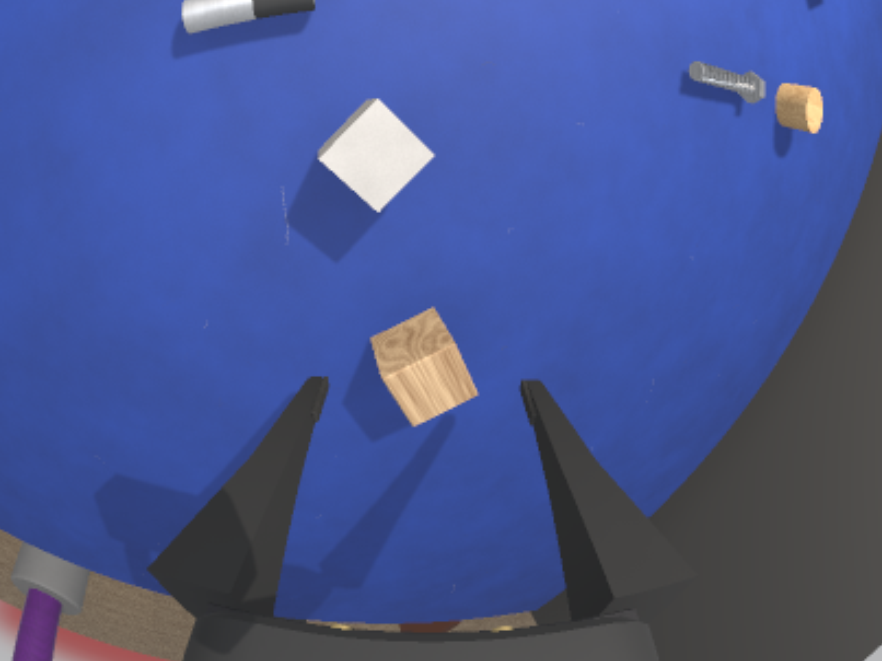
The battery at pixel (248, 3) sideways from the fingers: how far?
=> 0.063 metres to the left
Is the fingertip distance to the block at pixel (375, 154) shorter than 0.044 metres?
=> No
What is the full left/right, up/down, forward/back move of the jaws toward the bolt at pixel (729, 79)?
=> 0.180 metres to the right, then 0.151 metres up, then 0.066 metres forward
Using the camera on my hand, how far up or down is the cylinder from where I point?
=> 0.151 metres up
Operator question: how far should I jog the arm left/right and up/down to center on the cube at pixel (423, 366)?
=> 0.000 metres to the left, then 0.010 metres up
Based on this wrist cam shot, is the point at (605, 217) left of where the TCP is now?
=> No
